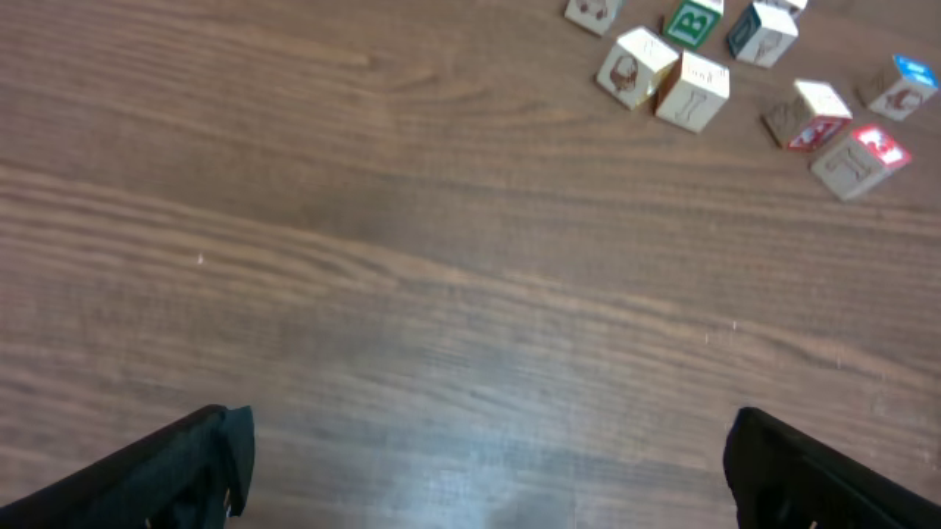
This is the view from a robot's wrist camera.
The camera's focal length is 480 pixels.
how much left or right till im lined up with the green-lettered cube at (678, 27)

right by 149 mm

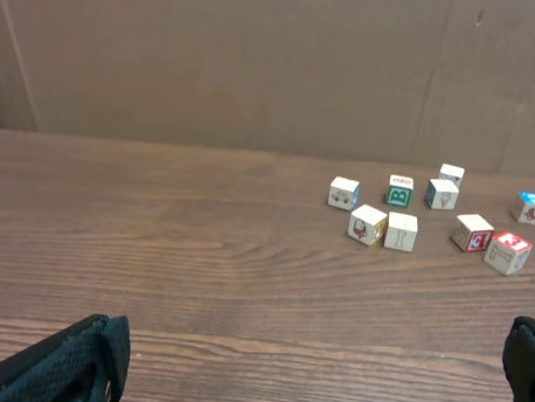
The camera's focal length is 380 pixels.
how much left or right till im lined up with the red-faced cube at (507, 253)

right by 211 mm

